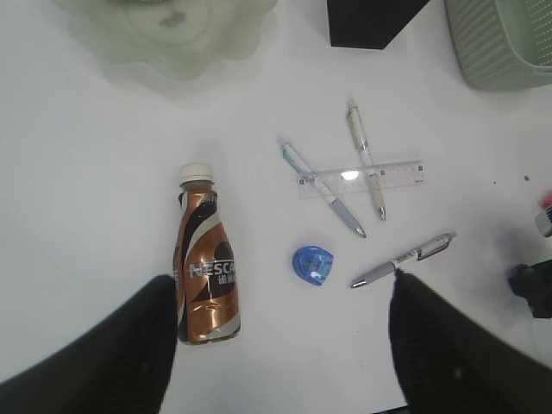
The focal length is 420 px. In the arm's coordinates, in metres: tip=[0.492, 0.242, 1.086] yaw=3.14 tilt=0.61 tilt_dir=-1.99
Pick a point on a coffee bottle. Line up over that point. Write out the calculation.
Coffee bottle: pixel (205, 260)
Spot straight below the gripper: (198, 281)
Gap right in the image ≈ 0.006 m
Gap up in the image ≈ 0.019 m
Image right, in the arm's axes = (cos(yaw), sin(yaw)) = (cos(3.14), sin(3.14)) = (-1.000, 0.002)
Image up, in the arm's axes = (-sin(yaw), cos(yaw)) = (-0.002, -1.000)
Move = gap right × image right + gap up × image up = 0.006 × (-1.000, 0.002) + 0.019 × (-0.002, -1.000) = (-0.006, -0.019) m
Goal = tip + move = (0.492, 0.242) + (-0.006, -0.019) = (0.486, 0.223) m
Length of the move = √((-0.006)² + (-0.019)²) = 0.01992 m
Lined up before moving (within 0.02 m)? 0.01992 < 0.02, so yes
